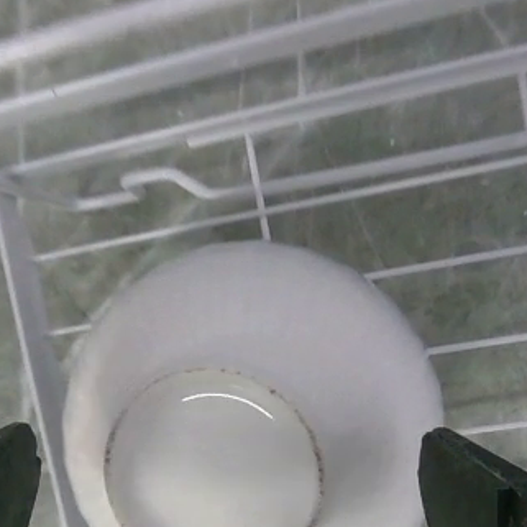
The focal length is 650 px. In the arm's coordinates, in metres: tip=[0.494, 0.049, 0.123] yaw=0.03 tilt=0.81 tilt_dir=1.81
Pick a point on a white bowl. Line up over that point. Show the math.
White bowl: at (252, 406)
Spot straight below the gripper: (238, 434)
Error right in the picture: about 0.002 m
Error up in the picture: about 0.007 m
Picture right, in the arm's axes = (cos(yaw), sin(yaw)) = (cos(0.03), sin(0.03)) = (1.000, 0.030)
Picture up, in the arm's axes = (-sin(yaw), cos(yaw)) = (-0.030, 1.000)
Move = error right * picture right + error up * picture up = 0.002 * (1.000, 0.030) + 0.007 * (-0.030, 1.000) = (0.002, 0.007) m
Target = tip + move = (0.494, 0.049) + (0.002, 0.007) = (0.496, 0.056) m
Length of the move = sqrt(0.002^2 + 0.007^2) = 0.007 m
Lined up to begin with (within 0.02 m)? 0.007 < 0.02, so yes
